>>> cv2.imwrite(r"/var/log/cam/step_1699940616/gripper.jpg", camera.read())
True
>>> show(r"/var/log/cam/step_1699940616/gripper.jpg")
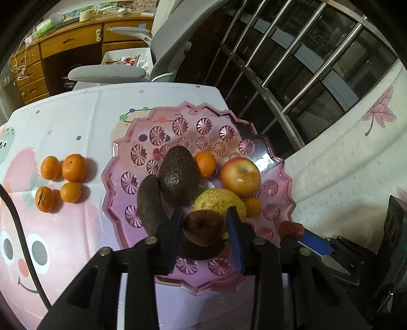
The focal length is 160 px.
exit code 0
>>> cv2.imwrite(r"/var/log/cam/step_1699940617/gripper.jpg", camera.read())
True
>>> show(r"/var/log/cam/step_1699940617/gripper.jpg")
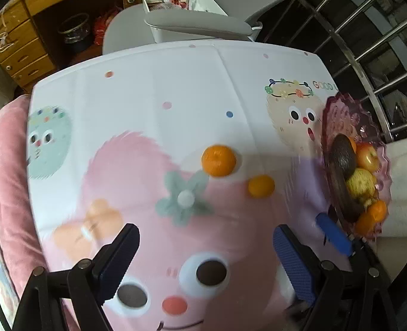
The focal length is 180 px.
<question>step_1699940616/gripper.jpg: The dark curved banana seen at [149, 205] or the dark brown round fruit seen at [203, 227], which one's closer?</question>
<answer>The dark brown round fruit.</answer>
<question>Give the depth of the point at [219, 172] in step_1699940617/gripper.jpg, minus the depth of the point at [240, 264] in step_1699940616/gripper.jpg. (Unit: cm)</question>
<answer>14.8 centimetres.</answer>
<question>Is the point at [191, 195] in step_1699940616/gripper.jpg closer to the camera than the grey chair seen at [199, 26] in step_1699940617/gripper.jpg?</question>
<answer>Yes.</answer>
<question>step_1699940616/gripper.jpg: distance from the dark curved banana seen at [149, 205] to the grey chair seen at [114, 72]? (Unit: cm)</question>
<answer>Roughly 37.2 centimetres.</answer>
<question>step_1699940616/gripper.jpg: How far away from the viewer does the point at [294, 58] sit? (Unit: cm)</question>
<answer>Roughly 28.2 centimetres.</answer>
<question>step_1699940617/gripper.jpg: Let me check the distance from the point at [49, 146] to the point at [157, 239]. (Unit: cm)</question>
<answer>Roughly 20.4 centimetres.</answer>
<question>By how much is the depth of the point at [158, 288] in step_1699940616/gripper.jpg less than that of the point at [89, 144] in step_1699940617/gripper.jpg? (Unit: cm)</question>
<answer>4.2 centimetres.</answer>
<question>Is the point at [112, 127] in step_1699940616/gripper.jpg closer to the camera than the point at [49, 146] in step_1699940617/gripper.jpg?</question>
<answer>No.</answer>
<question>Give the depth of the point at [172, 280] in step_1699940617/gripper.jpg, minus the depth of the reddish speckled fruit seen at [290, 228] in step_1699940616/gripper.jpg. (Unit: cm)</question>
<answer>4.8 centimetres.</answer>
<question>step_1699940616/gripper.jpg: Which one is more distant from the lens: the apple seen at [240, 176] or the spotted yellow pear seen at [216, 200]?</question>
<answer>The apple.</answer>
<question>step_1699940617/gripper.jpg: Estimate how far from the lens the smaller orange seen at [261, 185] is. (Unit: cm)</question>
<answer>Roughly 22.1 centimetres.</answer>
